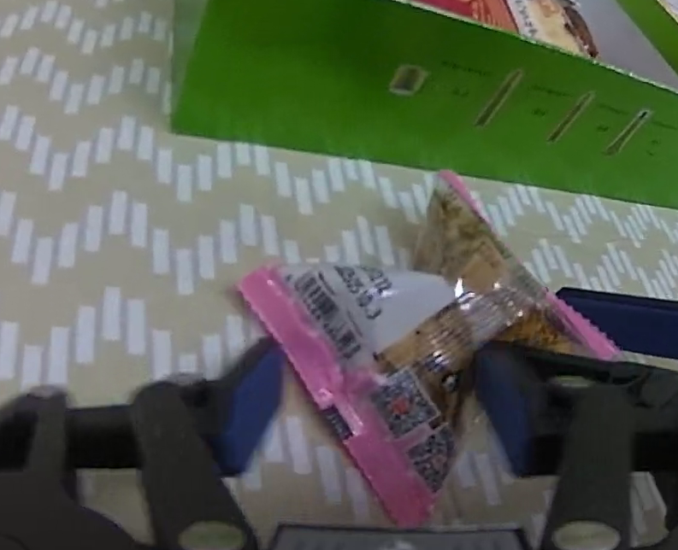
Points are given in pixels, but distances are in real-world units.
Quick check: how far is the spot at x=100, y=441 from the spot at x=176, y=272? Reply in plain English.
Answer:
The distance separating the spot at x=100, y=441 and the spot at x=176, y=272 is roughly 0.092 m.
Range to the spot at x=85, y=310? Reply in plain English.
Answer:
The distance between the camera and the spot at x=85, y=310 comes out to 0.159 m.
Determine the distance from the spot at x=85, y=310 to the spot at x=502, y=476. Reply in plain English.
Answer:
The straight-line distance between the spot at x=85, y=310 and the spot at x=502, y=476 is 0.124 m.
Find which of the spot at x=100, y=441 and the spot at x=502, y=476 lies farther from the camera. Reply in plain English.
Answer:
Of the spot at x=100, y=441 and the spot at x=502, y=476, the more remote from the camera is the spot at x=502, y=476.
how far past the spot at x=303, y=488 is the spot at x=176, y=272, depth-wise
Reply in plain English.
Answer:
The front-to-back separation from the spot at x=303, y=488 back to the spot at x=176, y=272 is 0.024 m.
